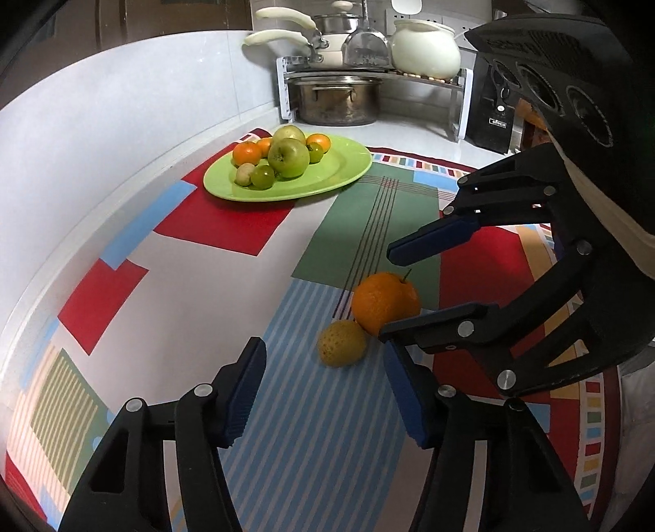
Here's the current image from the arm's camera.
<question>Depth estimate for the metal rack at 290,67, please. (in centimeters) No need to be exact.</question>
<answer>41 cm.</answer>
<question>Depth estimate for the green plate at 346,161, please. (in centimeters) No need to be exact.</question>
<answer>30 cm.</answer>
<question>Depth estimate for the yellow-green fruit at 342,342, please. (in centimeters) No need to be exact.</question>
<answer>13 cm.</answer>
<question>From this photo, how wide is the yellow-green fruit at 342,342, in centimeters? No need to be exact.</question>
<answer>3 cm.</answer>
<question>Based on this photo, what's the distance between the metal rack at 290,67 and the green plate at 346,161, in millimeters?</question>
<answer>348 mm.</answer>
